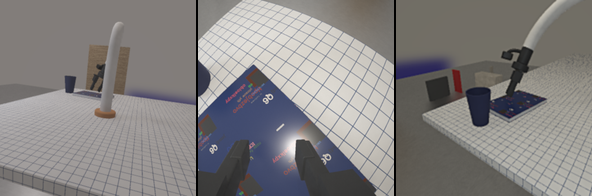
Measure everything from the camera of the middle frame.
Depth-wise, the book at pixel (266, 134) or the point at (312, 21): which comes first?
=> the book at pixel (266, 134)
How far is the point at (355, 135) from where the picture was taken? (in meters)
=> approximately 0.166 meters
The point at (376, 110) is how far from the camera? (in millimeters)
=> approximately 174 millimeters
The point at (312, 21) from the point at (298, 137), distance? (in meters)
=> approximately 0.195 meters
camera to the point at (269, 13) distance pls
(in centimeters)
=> approximately 24.1 centimeters
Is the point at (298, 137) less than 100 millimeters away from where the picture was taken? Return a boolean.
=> false
